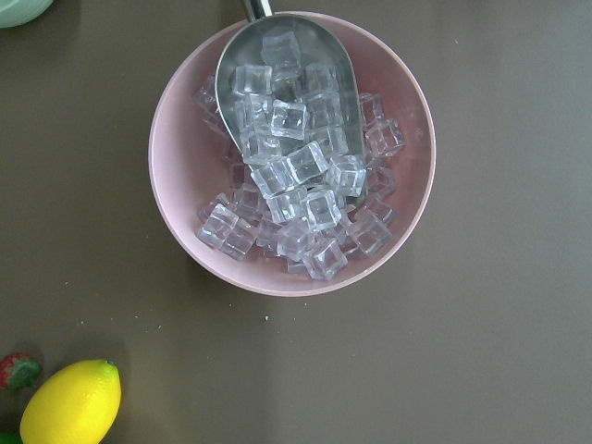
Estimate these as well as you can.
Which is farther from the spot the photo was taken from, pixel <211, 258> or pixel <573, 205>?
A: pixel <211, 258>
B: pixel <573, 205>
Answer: B
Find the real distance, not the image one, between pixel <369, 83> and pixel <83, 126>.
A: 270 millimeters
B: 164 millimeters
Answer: A
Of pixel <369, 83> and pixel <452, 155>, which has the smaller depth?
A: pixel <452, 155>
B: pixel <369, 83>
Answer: B
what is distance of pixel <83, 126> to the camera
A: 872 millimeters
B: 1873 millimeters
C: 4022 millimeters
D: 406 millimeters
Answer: D
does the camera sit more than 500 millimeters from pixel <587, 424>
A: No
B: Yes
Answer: A
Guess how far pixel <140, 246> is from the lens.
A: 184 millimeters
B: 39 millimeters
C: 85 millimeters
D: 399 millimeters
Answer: D
